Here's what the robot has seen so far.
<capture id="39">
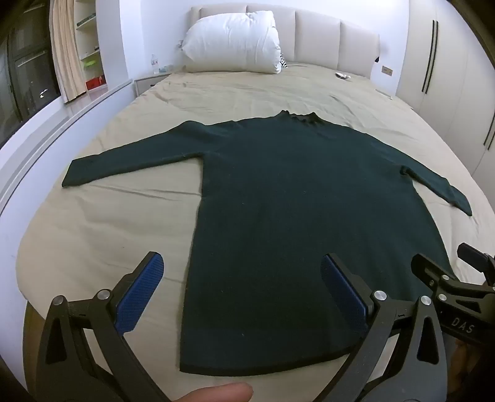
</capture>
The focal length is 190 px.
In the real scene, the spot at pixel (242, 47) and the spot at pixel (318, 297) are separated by 132.7 cm, point to point.
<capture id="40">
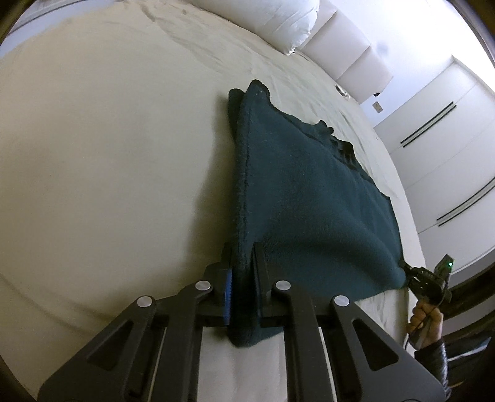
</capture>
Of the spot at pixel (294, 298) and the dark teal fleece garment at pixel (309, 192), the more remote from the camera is the dark teal fleece garment at pixel (309, 192).
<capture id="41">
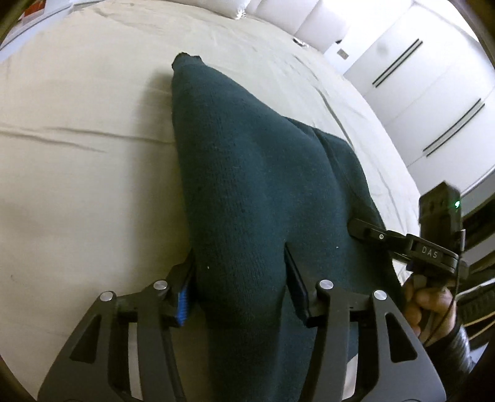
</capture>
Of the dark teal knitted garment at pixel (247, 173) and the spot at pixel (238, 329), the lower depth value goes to the spot at pixel (238, 329).
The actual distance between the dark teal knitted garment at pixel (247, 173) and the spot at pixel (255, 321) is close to 7.6 cm.
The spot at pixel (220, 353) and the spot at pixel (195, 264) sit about 4.8 cm from each other.
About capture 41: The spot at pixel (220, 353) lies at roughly 7.1 cm from the camera.
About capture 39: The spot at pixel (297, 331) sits 18.1 cm from the camera.
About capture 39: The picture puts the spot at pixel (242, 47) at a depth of 92.8 cm.
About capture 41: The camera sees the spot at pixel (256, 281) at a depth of 8.2 cm.
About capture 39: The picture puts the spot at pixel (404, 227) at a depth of 27.3 cm.
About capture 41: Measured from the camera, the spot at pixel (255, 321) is 7.6 cm away.
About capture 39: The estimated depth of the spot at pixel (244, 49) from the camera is 92.9 cm.
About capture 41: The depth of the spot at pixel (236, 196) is 9.4 cm.
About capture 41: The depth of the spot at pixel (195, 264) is 9.1 cm.
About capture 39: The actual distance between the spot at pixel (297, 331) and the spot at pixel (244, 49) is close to 135.5 cm.
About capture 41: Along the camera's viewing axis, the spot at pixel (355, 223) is 18.0 cm out.
